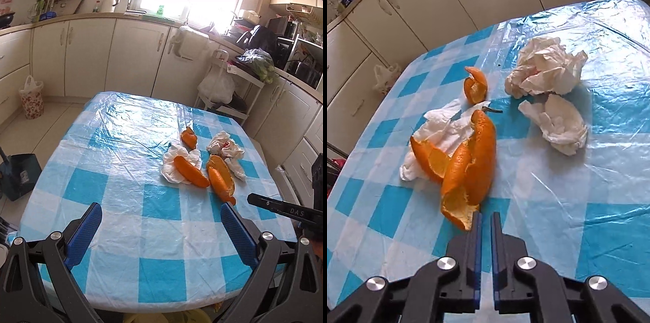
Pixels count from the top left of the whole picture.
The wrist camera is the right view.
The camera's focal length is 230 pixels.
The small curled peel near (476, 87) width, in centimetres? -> Maybe 2.9 cm.
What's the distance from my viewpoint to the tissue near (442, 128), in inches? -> Close to 8.8 in.
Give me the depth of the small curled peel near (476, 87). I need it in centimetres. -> I'd estimate 24.7 cm.
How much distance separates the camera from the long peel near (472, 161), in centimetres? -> Estimated at 17.3 cm.
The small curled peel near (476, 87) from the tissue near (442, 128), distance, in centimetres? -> That's roughly 6.4 cm.
